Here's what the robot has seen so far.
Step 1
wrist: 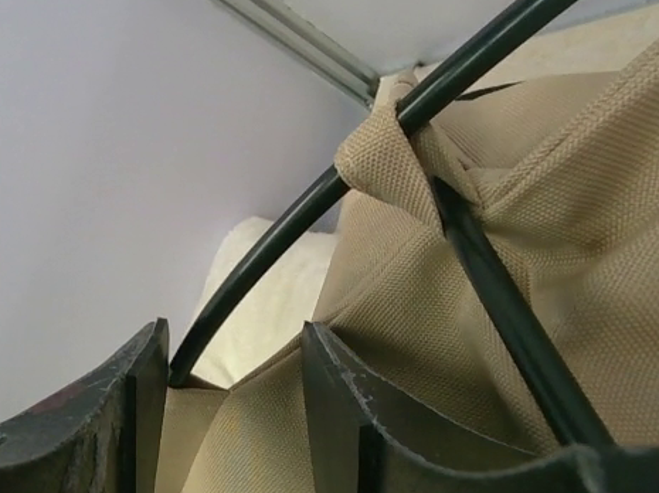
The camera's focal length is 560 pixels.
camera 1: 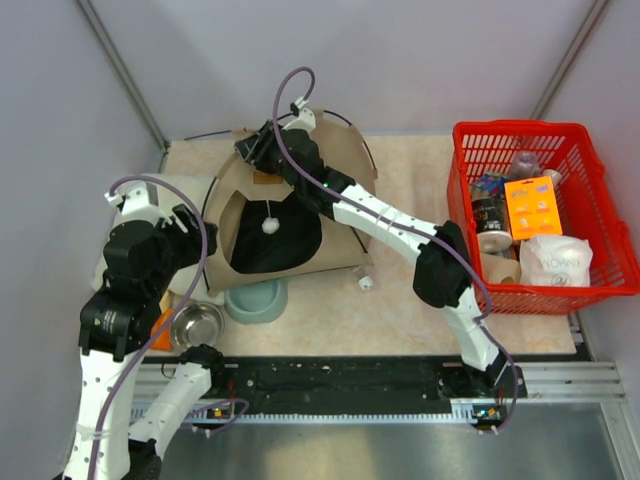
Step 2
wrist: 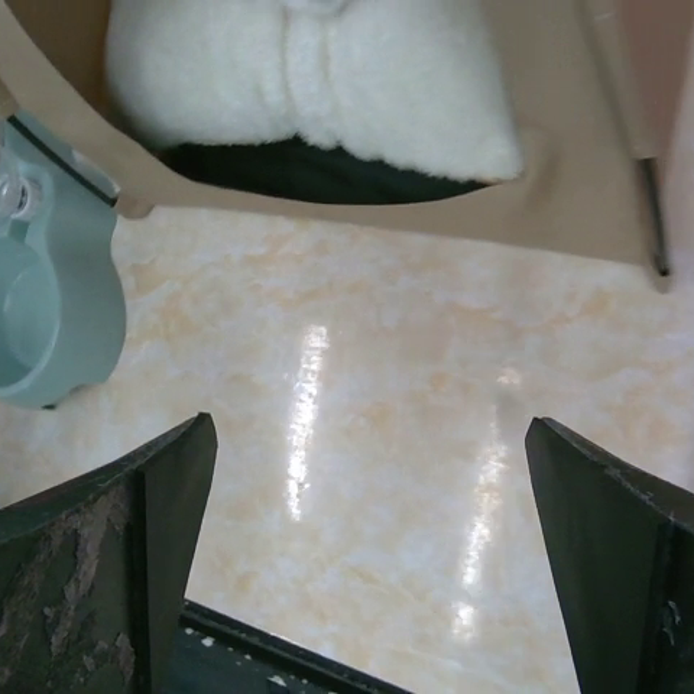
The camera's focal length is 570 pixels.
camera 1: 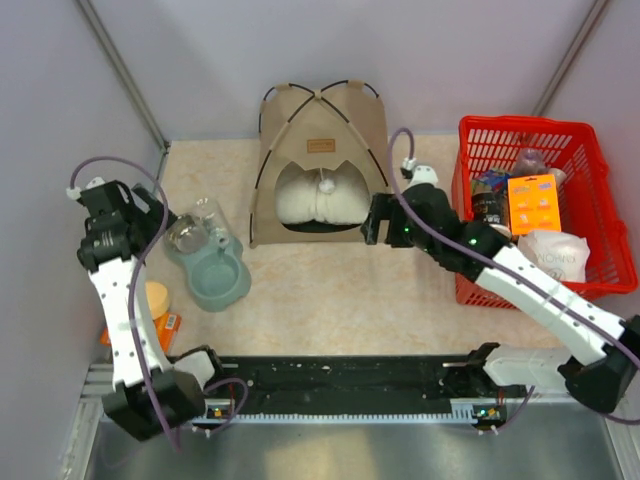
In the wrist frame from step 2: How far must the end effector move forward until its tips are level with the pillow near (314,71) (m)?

Roughly 0.239 metres ahead of the tips.

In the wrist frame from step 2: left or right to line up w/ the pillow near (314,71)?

Should be left.

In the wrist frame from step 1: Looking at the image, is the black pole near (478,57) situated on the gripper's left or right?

Right!

